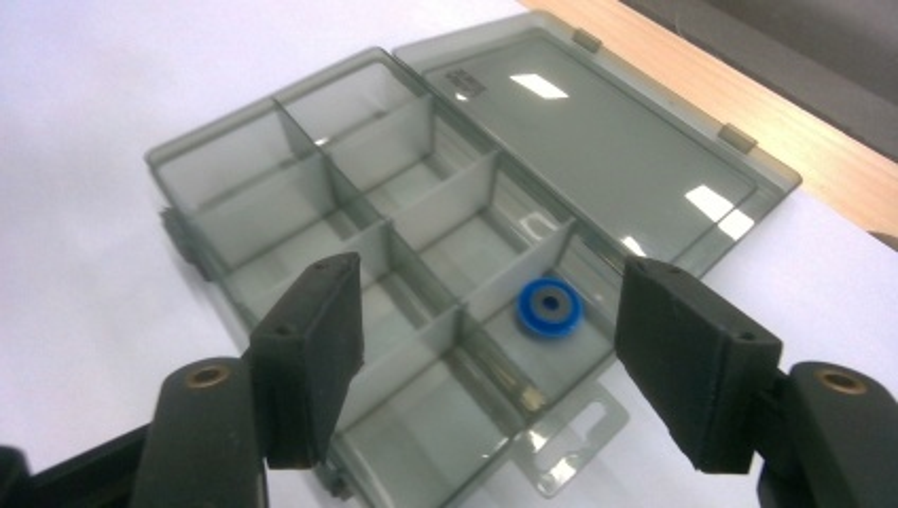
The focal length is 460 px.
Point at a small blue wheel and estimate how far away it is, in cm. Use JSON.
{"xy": [549, 307], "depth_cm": 20.9}
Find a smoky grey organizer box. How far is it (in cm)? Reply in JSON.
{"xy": [488, 187], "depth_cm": 22.7}
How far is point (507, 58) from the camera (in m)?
0.30
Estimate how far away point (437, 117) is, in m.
0.24
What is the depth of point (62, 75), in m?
0.29
